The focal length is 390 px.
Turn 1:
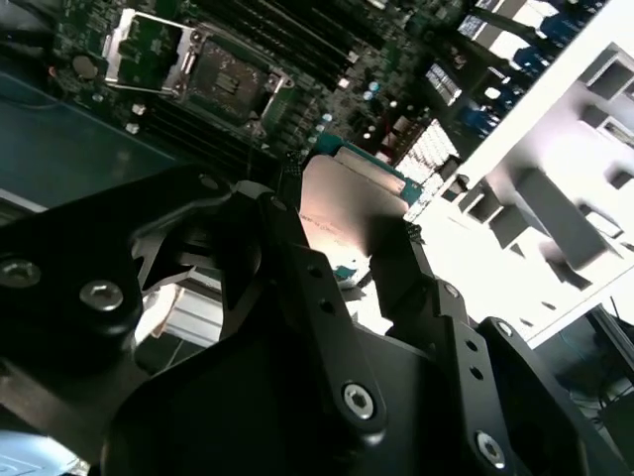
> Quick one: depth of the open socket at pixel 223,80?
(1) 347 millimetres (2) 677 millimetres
1
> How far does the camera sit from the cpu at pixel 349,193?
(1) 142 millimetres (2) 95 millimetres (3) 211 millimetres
1
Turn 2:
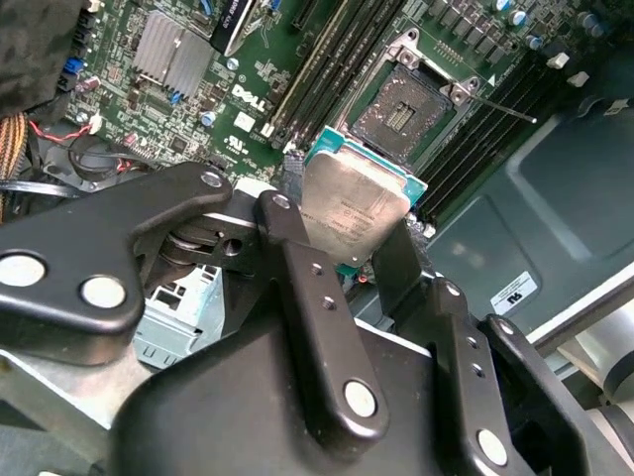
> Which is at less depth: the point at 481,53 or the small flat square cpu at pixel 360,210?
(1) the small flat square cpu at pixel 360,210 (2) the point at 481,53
1
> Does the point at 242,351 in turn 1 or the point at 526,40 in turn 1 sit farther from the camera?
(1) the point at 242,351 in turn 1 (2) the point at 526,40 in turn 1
2
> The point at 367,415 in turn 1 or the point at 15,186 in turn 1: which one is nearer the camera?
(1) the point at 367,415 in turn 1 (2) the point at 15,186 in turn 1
1
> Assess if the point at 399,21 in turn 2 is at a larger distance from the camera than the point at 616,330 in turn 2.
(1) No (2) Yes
1
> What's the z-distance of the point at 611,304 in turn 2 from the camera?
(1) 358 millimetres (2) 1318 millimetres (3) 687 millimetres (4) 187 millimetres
4
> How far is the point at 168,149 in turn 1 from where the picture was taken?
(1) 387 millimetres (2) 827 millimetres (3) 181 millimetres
1
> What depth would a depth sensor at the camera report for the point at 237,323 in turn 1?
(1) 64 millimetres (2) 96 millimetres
2
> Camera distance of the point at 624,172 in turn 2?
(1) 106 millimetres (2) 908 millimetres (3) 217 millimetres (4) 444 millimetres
3
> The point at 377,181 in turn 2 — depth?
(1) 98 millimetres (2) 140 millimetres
2
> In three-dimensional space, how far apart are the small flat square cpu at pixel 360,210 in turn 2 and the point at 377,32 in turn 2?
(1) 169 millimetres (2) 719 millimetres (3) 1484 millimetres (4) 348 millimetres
1
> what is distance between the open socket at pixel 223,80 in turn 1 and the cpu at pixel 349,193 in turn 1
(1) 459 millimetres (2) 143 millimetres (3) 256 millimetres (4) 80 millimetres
3
